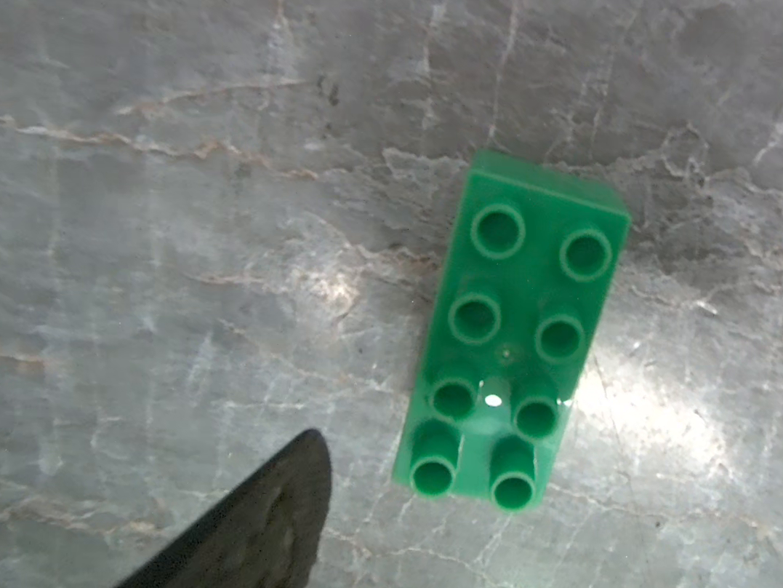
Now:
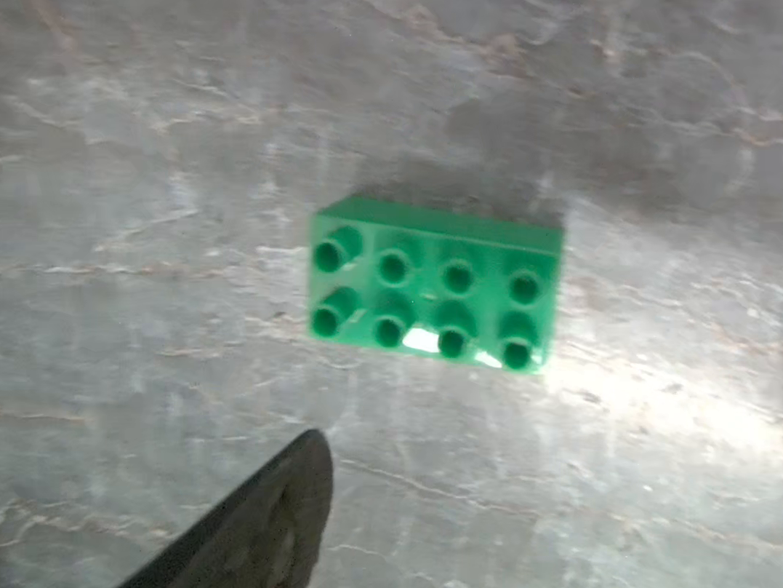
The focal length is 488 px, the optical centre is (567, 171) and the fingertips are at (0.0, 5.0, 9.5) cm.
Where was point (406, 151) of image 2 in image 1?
[623, 54]
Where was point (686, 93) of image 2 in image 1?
out of view
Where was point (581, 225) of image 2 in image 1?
out of view
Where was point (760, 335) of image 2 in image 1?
out of view
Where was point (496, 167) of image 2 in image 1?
[729, 97]
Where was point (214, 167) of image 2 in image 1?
[342, 22]
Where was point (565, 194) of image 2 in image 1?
out of view
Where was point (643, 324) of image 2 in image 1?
out of view
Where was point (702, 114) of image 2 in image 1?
out of view
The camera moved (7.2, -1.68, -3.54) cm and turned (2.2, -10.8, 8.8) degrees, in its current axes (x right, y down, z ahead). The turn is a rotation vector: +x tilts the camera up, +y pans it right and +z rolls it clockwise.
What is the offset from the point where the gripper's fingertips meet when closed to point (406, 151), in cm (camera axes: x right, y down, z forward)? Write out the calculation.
Match in image 1: (623, 54)
Lens distortion: small
Corrected for the turn = (623, 54) rotated by (-2.2, 10.8, -8.8) degrees = (700, 55)
Disparity in x = 700 − 406 = 294 px
Pixels from centre = 700 − 567 = 133 px
Depth = (focal length × move right − pixels from centre × move ahead) / disparity = (488 × 7.2 − 133 × (-3.54)) / 294 = (3513.6 − (-470.82)) / 294 = 3984.42 / 294 = 13.6 cm
Right of the camera = (x − centre x) × depth / focal length = (406 − 567) × 13.6 / 488 = -4.5 cm
Down from the camera = (y − centre y) × depth / focal length = (151 − 171) × 13.6 / 488 = -0.6 cm
From the fingertips = (right, down, depth) − fingertips = (-4.5, -0.6, 13.6) − (0.0, 5.0, 9.5) = (-4.5, -5.6, 4.1) cm
Between the fingers? no
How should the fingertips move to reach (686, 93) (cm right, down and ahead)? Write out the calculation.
Match in image 1: out of view, so can't triangulate
Depth by eye ≈ 12.8 cm
Right of the camera = (x − centre x) × depth / focal length = (686 − 567) × 12.8 / 488 = 3.1 cm
Down from the camera = (y − centre y) × depth / focal length = (93 − 171) × 12.8 / 488 = -2.0 cm
From the fingertips = (right, down, depth) − fingertips = (3.1, -2.0, 12.8) − (0.0, 5.0, 9.5) = (3.1, -7.0, 3.3) cm
Between the fingers? no
